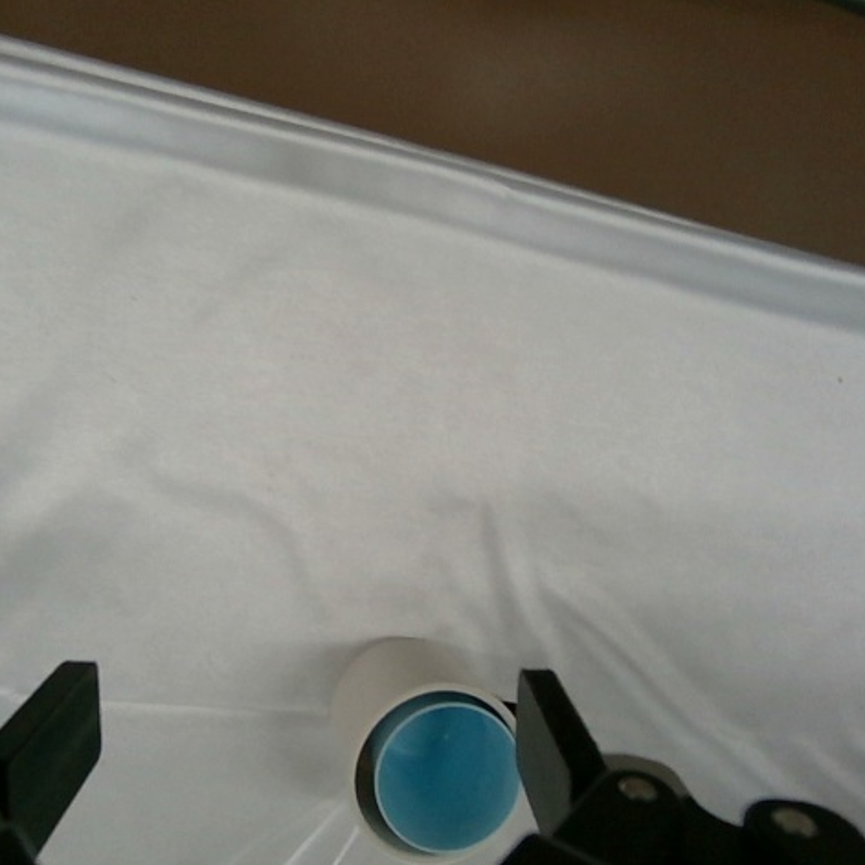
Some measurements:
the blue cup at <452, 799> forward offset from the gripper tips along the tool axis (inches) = 7.1
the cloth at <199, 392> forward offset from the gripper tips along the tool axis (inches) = 10.0
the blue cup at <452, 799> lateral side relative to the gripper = right
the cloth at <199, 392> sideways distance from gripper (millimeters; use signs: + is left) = 80
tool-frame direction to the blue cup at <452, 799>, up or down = down
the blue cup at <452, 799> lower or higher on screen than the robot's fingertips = lower
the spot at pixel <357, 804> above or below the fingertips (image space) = below
